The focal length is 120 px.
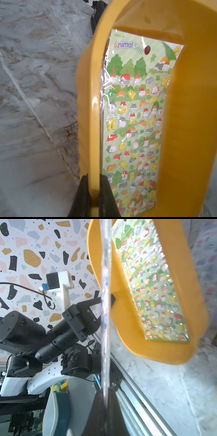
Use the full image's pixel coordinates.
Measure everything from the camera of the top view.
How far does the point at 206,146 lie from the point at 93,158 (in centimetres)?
14.9

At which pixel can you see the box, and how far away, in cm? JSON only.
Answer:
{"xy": [186, 112], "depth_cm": 16.4}

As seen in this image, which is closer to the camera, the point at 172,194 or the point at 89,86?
the point at 89,86

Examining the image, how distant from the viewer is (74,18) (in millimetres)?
347

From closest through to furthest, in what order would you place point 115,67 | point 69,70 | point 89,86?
point 89,86
point 115,67
point 69,70

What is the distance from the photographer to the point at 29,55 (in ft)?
0.709

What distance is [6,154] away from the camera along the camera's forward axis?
0.467 ft

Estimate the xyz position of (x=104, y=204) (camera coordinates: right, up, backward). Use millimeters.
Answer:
(-2, -50, -66)

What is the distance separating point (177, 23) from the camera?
4.97 inches

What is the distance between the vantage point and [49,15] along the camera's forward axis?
291mm

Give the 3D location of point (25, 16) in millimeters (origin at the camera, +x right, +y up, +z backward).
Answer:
(-176, 182, -247)

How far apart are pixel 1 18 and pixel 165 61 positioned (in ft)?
0.964

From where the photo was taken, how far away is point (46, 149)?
17.3 centimetres

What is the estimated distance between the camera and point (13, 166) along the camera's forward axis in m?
0.142

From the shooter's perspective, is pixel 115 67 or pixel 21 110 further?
pixel 21 110

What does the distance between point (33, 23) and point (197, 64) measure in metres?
0.308

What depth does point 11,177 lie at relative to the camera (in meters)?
0.136

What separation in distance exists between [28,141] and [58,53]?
0.185m
